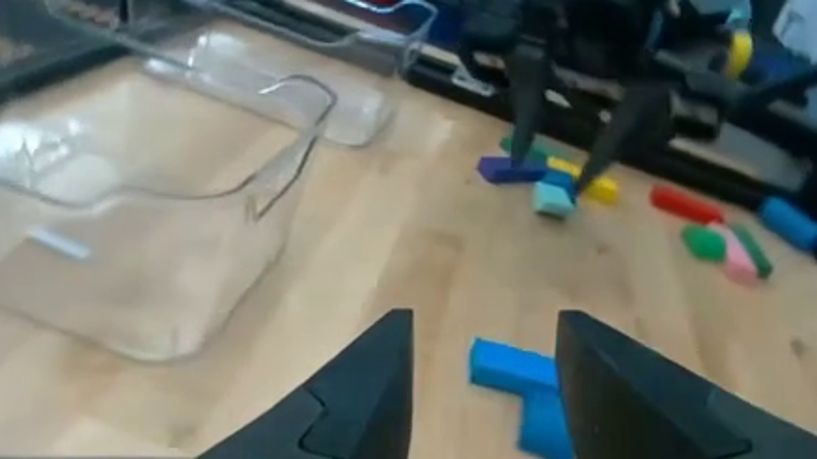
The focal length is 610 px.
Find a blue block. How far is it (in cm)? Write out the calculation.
Position in the image: (543, 439)
Endpoints: (545, 392), (545, 458)
Span in pixels = 458 - 392 = 66 px
Real span: about 3.4 cm
Distance = focal length * real span / span in pixels = 610 * 3.4 / 66 = 31.4 cm
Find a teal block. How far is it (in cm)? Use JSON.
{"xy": [553, 198], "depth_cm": 53.2}
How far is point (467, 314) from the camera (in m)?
0.396
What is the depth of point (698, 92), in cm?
38.1
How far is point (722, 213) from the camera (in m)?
0.672
